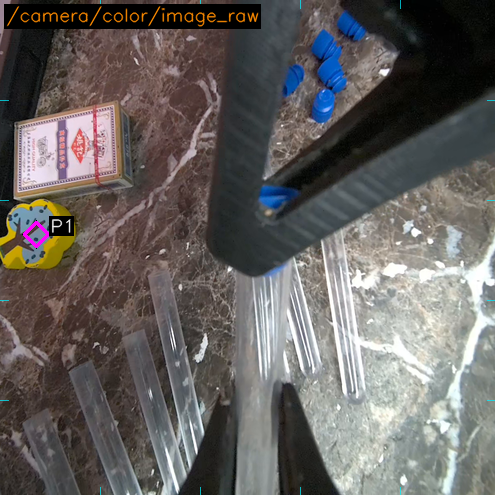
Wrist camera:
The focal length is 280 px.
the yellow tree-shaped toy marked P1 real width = 5.1 cm.
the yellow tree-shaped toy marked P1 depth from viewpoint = 20.9 cm.
